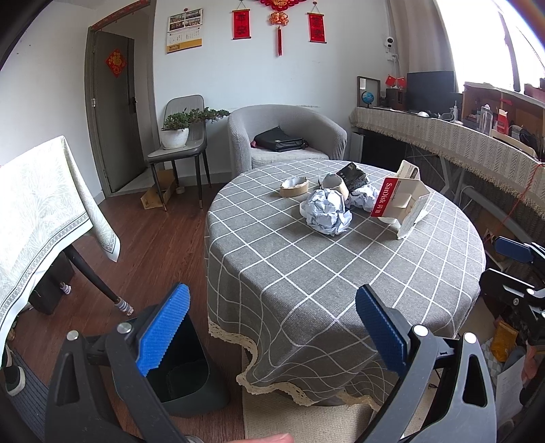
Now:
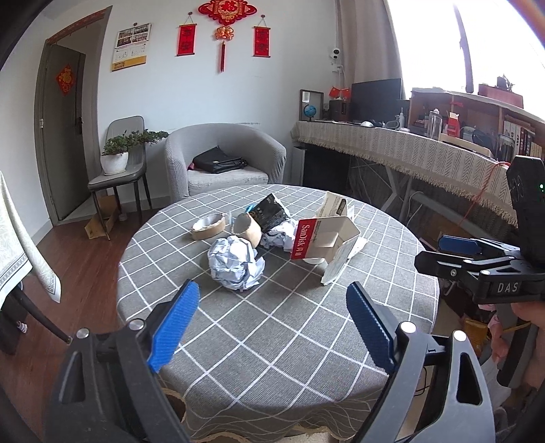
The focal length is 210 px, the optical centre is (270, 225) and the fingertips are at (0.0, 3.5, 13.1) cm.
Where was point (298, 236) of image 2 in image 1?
[382, 193]
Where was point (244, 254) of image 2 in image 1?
[338, 203]
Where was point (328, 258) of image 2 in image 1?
[401, 217]
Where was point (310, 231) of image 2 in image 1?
[391, 190]
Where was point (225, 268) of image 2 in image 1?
[323, 213]
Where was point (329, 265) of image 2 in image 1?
[403, 223]
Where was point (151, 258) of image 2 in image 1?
[242, 209]
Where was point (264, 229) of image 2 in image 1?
[349, 189]
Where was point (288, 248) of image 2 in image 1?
[368, 207]
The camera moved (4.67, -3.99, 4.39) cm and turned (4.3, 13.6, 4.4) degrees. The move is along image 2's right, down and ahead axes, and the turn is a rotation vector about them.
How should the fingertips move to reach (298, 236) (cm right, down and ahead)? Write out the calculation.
Same point in image 1: (382, 193)
Lens distortion: too large to triangulate
Depth: about 21.0 cm
Right of the camera = (x - centre x) * depth / focal length = (298 - 270) * 21.0 / 210 = 2.8 cm
Down from the camera = (y - centre y) * depth / focal length = (236 - 225) * 21.0 / 210 = 1.1 cm
From the fingertips = (right, down, depth) - fingertips = (2.8, 1.1, 21.0) - (0.0, 3.5, 13.1) = (2.8, -2.4, 7.9) cm
If I closed now, would that point be between the fingertips? no
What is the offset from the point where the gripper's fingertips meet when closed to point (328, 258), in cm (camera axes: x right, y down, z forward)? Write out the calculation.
Same point in image 1: (401, 217)
Lens distortion: too large to triangulate
Depth: about 24.0 cm
Right of the camera: about 6.9 cm
Down from the camera: about 3.8 cm
From the fingertips = (right, down, depth) - fingertips = (6.9, 3.8, 24.0) - (0.0, 3.5, 13.1) = (6.9, 0.3, 10.9) cm
If I closed now, would that point be between the fingertips? no
